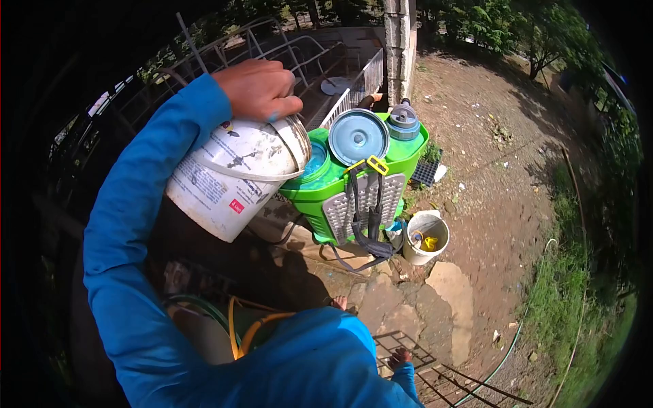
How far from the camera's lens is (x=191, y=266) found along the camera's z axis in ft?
4.910

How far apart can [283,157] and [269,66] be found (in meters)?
0.125

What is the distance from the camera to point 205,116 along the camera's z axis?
0.165 m

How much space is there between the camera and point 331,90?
204.5 cm

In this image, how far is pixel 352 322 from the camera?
0.521 m

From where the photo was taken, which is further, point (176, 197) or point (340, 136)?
point (340, 136)

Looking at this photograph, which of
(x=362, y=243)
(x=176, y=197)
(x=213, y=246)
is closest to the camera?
(x=176, y=197)

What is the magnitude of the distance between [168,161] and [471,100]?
11.852 feet

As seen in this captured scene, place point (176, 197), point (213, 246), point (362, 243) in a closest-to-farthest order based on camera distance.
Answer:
1. point (176, 197)
2. point (362, 243)
3. point (213, 246)

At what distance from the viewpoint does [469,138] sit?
2012 millimetres

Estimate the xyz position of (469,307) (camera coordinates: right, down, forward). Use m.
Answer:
(1.108, 0.755, 1.266)

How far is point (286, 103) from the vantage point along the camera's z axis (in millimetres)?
213

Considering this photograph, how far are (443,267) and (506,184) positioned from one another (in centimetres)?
134.4

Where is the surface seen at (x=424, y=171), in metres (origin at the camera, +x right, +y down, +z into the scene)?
(0.843, -0.379, 1.722)

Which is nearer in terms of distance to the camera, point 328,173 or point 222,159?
point 222,159

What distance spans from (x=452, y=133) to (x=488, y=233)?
1.295 m

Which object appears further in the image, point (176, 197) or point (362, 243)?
point (362, 243)

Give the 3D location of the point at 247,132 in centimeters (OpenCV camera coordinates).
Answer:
(-10.2, -9.9, 22.8)

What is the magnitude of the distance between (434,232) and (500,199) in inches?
42.58

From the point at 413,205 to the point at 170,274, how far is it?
224.4 cm

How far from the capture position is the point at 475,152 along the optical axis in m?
1.924

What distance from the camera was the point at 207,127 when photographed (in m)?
0.179

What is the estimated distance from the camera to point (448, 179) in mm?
1805
